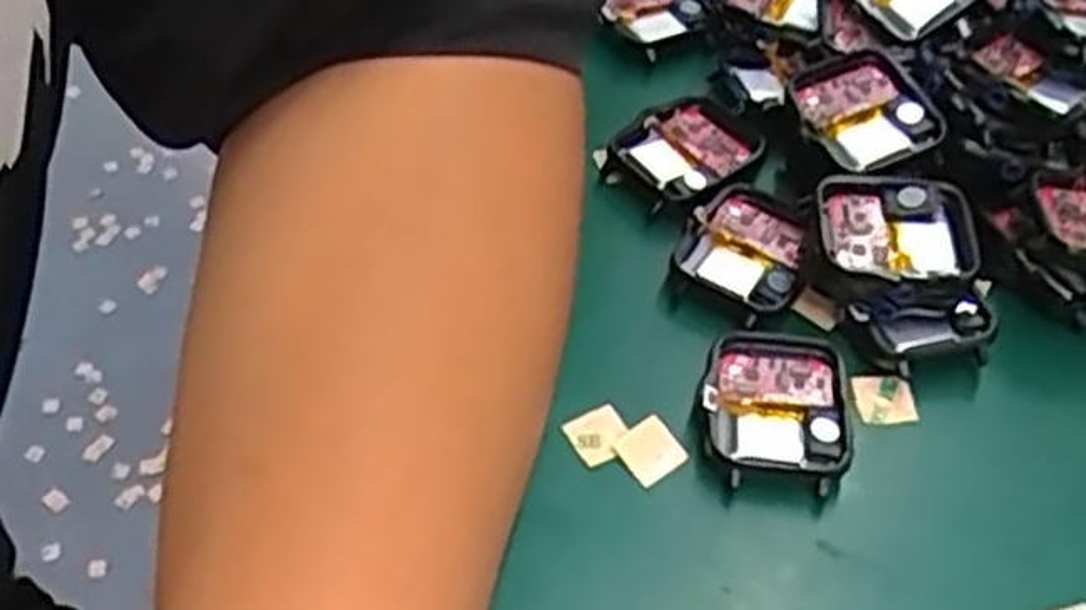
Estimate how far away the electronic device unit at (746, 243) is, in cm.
34.1
